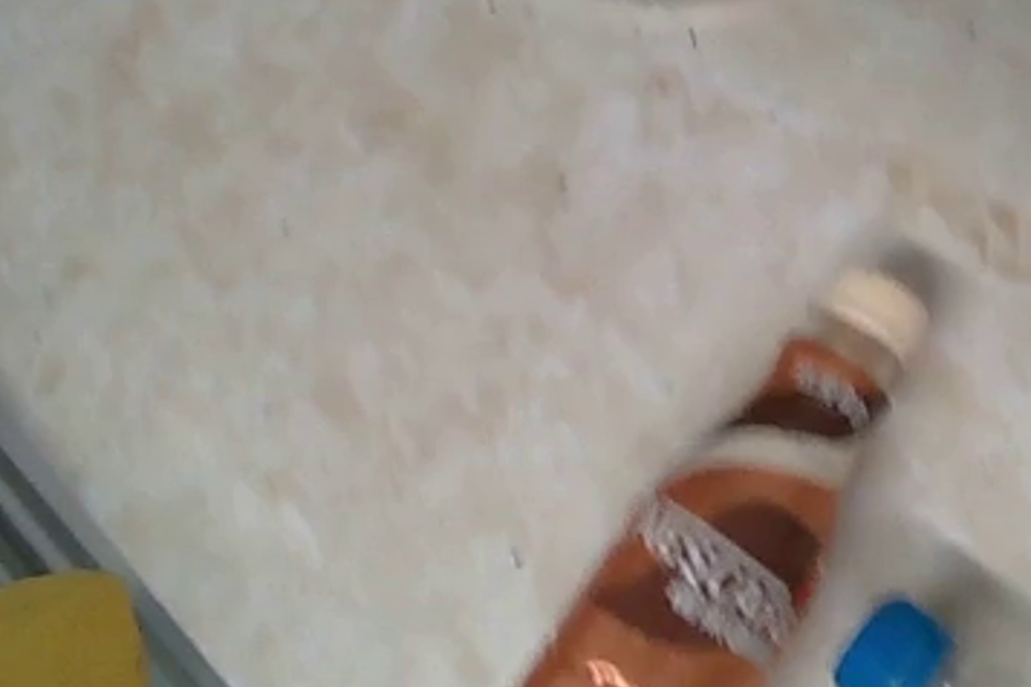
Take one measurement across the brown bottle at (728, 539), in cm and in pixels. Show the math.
True size ≈ 4.9 cm
Edge pixels: (655, 491), (810, 593)
Apparent size = sqrt((810 - 655)^2 + (593 - 491)^2) = 186 px
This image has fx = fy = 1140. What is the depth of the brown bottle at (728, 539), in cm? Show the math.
Distance = focal length * true size / apparent size = 1140 * 4.9 / 186 = 30.0 cm
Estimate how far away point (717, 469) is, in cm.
30.7
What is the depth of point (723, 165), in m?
0.39
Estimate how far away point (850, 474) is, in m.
0.32
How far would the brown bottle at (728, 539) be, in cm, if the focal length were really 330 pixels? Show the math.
Distance = focal length * true size / apparent size = 330 * 4.9 / 186 = 8.7 cm
